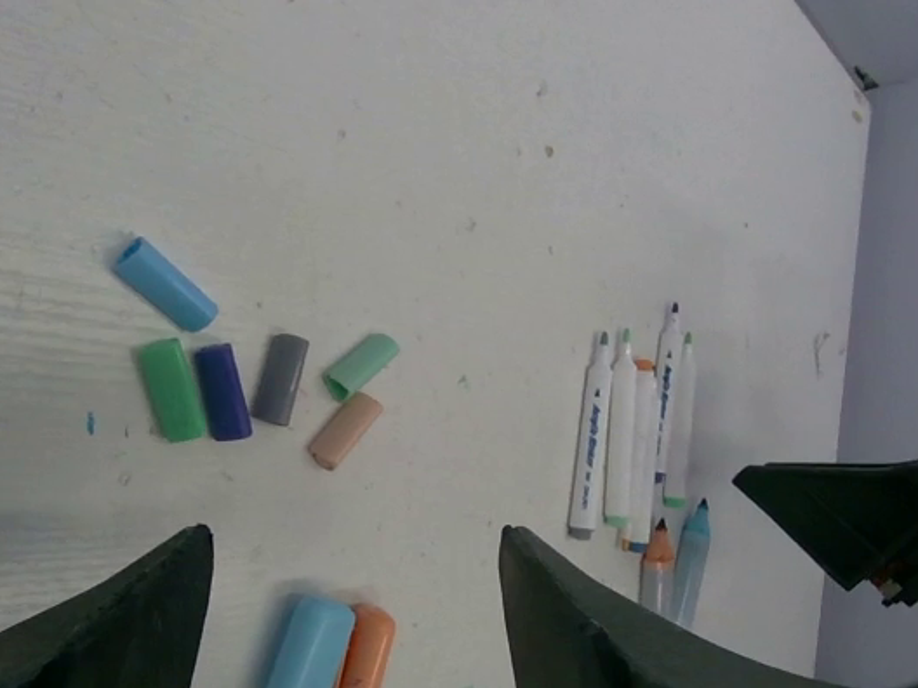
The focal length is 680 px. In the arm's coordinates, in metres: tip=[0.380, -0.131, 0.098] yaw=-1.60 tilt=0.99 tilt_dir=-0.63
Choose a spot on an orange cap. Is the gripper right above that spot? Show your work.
Orange cap: at (372, 638)
Spot straight below the gripper: (183, 481)
Gap right in the image ≈ 0.064 m
Gap up in the image ≈ -0.063 m
Image right, in the arm's axes = (cos(yaw), sin(yaw)) = (cos(-1.60), sin(-1.60)) = (-0.029, -1.000)
Image up, in the arm's axes = (-sin(yaw), cos(yaw)) = (1.000, -0.029)
Move = gap right * image right + gap up * image up = 0.064 * (-0.029, -1.000) + (-0.063) * (1.000, -0.029) = (-0.065, -0.062) m
New position = tip + move = (0.380, -0.131) + (-0.065, -0.062) = (0.315, -0.193) m
Length of the move = sqrt((-0.065)^2 + (-0.062)^2) = 0.090 m
Lined up (within 0.02 m)? 0.090 >= 0.02, so no
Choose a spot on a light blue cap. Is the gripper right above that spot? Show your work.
Light blue cap: at (145, 268)
Spot straight below the gripper: (183, 481)
Gap right in the image ≈ -0.015 m
Gap up in the image ≈ 0.065 m
Image right, in the arm's axes = (cos(yaw), sin(yaw)) = (cos(-1.60), sin(-1.60)) = (-0.029, -1.000)
Image up, in the arm's axes = (-sin(yaw), cos(yaw)) = (1.000, -0.029)
Move = gap right * image right + gap up * image up = -0.015 * (-0.029, -1.000) + 0.065 * (1.000, -0.029) = (0.065, 0.013) m
New position = tip + move = (0.380, -0.131) + (0.065, 0.013) = (0.445, -0.118) m
Length of the move = sqrt(0.065^2 + 0.013^2) = 0.066 m
Lined up (within 0.02 m)? 0.066 >= 0.02, so no
